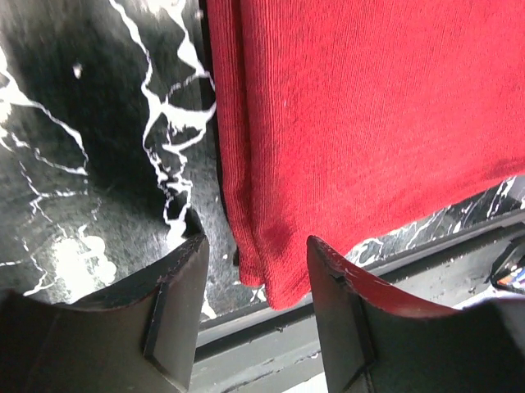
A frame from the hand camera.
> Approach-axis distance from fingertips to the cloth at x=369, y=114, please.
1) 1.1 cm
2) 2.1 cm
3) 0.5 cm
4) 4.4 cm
4)
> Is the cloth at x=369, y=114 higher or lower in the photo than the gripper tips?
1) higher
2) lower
1)
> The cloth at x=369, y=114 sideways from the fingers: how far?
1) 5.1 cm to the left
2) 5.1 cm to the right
2)
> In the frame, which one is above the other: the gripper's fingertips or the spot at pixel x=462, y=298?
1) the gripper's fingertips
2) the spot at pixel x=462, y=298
1)
